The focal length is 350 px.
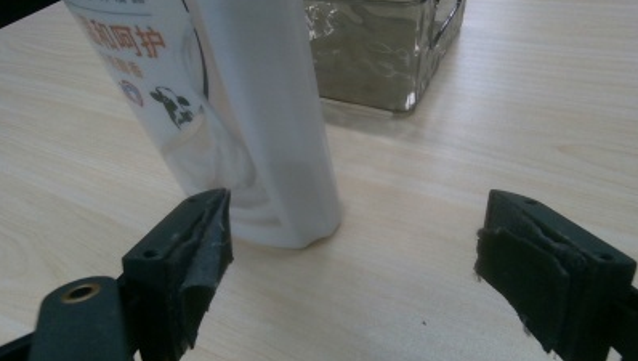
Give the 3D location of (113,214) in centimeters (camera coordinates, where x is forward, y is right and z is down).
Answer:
(22.2, -13.1, 2.1)

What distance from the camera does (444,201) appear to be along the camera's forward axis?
0.195m

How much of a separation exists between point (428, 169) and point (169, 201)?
0.164 m

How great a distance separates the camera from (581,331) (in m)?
0.065

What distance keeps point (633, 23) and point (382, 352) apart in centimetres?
34.6

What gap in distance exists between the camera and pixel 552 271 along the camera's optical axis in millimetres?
70

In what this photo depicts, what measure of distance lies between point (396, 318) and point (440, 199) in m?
0.073

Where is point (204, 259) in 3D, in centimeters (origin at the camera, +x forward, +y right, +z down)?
(8.1, -2.6, 1.8)

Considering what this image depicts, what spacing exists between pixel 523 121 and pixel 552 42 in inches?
4.40

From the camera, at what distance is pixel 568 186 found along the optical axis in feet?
0.623

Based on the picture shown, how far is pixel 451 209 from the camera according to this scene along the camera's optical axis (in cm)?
19.1

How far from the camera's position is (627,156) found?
0.652 ft

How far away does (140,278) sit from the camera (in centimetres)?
6.5

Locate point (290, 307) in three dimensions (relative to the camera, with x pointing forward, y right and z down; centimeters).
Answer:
(16.6, -1.3, 6.1)

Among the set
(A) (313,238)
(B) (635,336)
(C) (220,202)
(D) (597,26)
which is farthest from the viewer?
(D) (597,26)

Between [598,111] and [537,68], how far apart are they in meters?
0.059

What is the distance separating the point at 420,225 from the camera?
0.612ft

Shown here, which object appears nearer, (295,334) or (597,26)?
(295,334)

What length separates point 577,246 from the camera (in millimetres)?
66

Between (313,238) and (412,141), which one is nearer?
(313,238)

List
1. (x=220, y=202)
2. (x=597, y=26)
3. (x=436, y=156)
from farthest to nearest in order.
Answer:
(x=597, y=26)
(x=436, y=156)
(x=220, y=202)

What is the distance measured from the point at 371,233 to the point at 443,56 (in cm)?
17.8

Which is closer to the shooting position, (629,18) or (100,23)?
(100,23)
